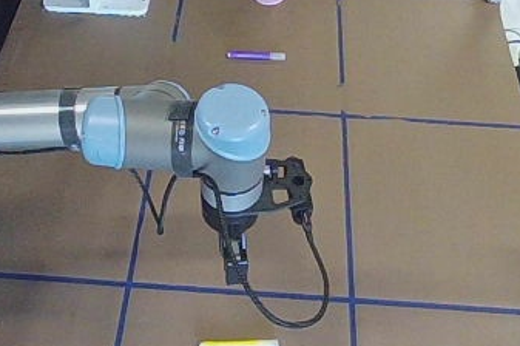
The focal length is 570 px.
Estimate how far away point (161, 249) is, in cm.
106.1
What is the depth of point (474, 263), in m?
1.046
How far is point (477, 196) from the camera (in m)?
1.123
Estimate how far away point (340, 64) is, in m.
1.321
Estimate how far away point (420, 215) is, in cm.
110.1
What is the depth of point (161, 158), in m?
0.586
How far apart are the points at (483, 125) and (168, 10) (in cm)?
78.3
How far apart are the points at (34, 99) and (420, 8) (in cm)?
104.4
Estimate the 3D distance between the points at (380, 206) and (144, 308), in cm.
48.5
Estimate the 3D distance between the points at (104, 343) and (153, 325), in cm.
8.7
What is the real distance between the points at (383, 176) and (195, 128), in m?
0.674
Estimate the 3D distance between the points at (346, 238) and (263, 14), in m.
0.611
